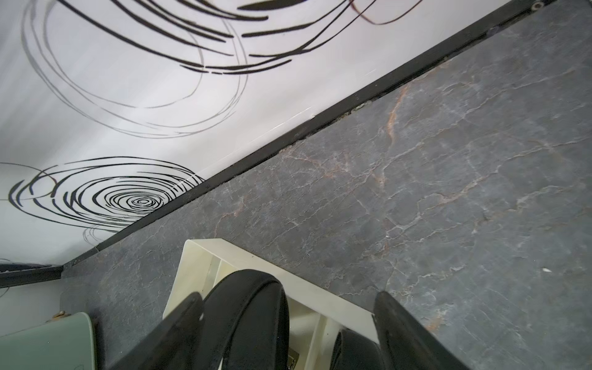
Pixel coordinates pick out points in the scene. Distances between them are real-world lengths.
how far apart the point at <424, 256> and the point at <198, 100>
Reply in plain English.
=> Roughly 311 millimetres.
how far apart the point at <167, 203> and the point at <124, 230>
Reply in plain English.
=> Roughly 143 millimetres.
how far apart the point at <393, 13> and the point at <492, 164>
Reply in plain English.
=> Roughly 180 millimetres.
